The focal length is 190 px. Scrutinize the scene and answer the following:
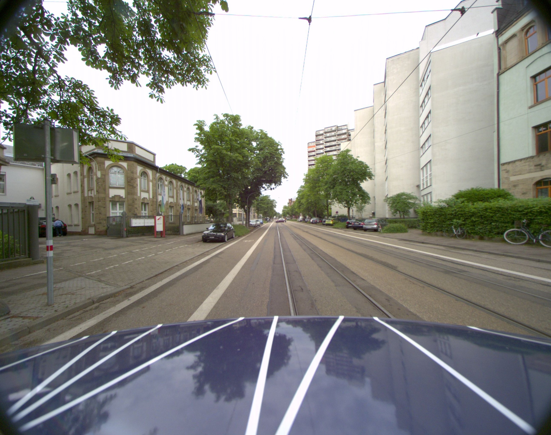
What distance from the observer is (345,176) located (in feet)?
93.5

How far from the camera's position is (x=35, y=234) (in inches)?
274

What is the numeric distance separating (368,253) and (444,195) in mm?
19395

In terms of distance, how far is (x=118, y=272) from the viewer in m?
6.60

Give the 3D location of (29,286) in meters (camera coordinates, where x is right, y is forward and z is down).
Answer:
(-6.51, 5.09, 1.76)

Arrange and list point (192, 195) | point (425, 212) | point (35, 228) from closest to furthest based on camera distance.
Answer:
1. point (35, 228)
2. point (425, 212)
3. point (192, 195)

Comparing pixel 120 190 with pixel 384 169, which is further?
pixel 384 169

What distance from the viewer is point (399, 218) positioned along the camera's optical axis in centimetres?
2907

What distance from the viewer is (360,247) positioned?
34.0 ft

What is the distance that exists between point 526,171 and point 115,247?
27.3 m

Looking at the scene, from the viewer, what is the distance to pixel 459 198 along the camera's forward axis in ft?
42.8

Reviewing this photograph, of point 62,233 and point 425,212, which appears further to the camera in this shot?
point 62,233

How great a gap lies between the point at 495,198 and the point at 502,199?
0.42 metres

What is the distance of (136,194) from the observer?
20.1 metres

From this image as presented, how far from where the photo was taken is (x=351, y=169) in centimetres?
2727

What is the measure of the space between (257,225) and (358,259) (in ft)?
106

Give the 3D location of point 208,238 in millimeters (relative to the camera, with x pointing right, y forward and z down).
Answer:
(-4733, 13436, 1293)

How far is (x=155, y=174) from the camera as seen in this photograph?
2335 centimetres

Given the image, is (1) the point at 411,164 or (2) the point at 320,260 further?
(1) the point at 411,164

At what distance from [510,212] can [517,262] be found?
162 inches

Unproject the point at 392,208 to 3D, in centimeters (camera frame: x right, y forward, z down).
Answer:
(1553, 2601, -153)

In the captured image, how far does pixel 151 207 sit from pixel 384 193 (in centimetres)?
3614

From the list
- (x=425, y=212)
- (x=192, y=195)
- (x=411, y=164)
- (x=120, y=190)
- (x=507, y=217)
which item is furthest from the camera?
(x=192, y=195)
